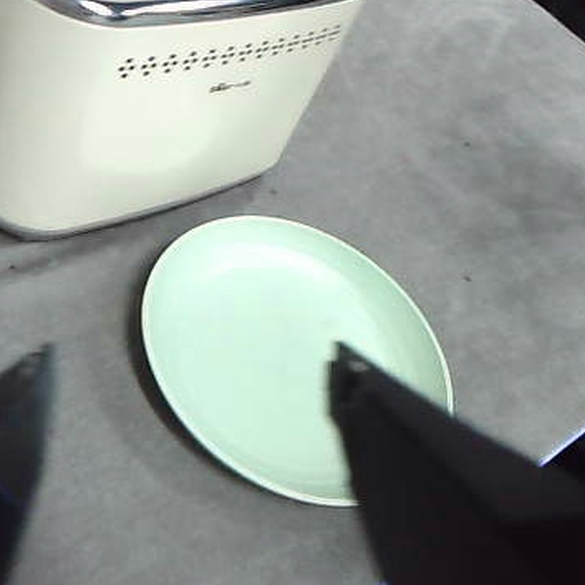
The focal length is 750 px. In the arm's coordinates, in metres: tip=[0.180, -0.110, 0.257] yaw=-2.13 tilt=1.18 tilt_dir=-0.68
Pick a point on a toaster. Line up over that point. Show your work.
Toaster: pixel (130, 67)
Where the gripper would land: below the picture
Error right in the picture ~ -0.003 m
Error up in the picture ~ 0.250 m
Picture right, in the arm's axes = (cos(yaw), sin(yaw)) = (cos(-2.13), sin(-2.13)) = (-0.531, -0.848)
Picture up, in the arm's axes = (-sin(yaw), cos(yaw)) = (0.848, -0.531)
Move = error right * picture right + error up * picture up = -0.003 * (-0.531, -0.848) + 0.250 * (0.848, -0.531) = (0.214, -0.130) m
Goal = tip + move = (0.180, -0.110) + (0.214, -0.130) = (0.394, -0.240) m
Distance to move = sqrt(0.214**2 + (-0.130)**2) = 0.250 m
Lined up to begin with (within 0.02 m)? 0.250 >= 0.02, so no
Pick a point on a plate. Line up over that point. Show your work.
Plate: pixel (290, 350)
Where the gripper would land: below the picture
Error right in the picture ~ 0.139 m
Error up in the picture ~ 0.205 m
Picture right, in the arm's axes = (cos(yaw), sin(yaw)) = (cos(-2.13), sin(-2.13)) = (-0.531, -0.848)
Picture up, in the arm's axes = (-sin(yaw), cos(yaw)) = (0.848, -0.531)
Move = error right * picture right + error up * picture up = 0.139 * (-0.531, -0.848) + 0.205 * (0.848, -0.531) = (0.100, -0.227) m
Goal = tip + move = (0.180, -0.110) + (0.100, -0.227) = (0.280, -0.337) m
Distance to move = sqrt(0.100**2 + (-0.227)**2) = 0.248 m
Lined up to begin with (within 0.02 m)? 0.248 >= 0.02, so no
